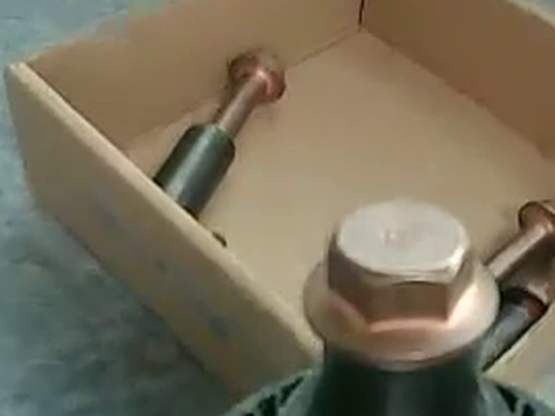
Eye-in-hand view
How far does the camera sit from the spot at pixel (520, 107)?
around 32.6 cm
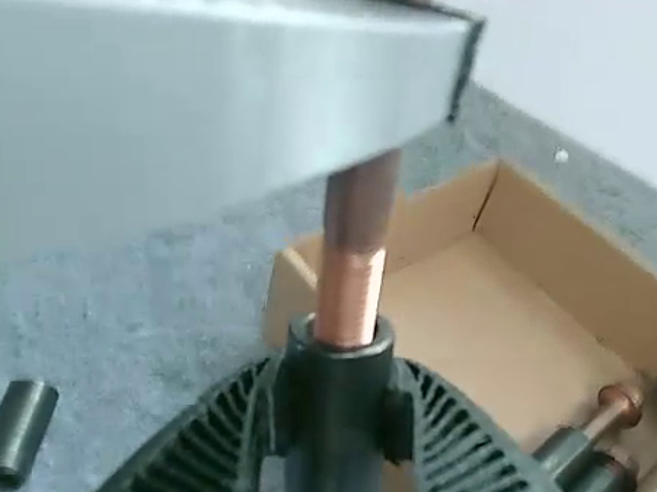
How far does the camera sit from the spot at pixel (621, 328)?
around 31.0 cm
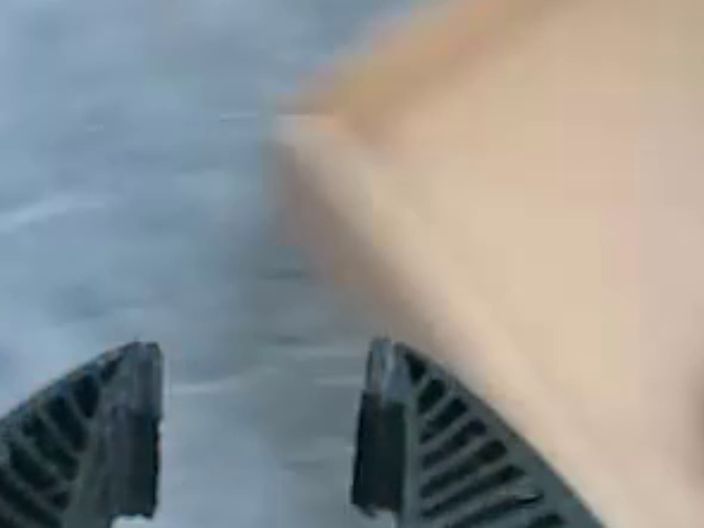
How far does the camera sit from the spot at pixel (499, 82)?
around 23.3 cm
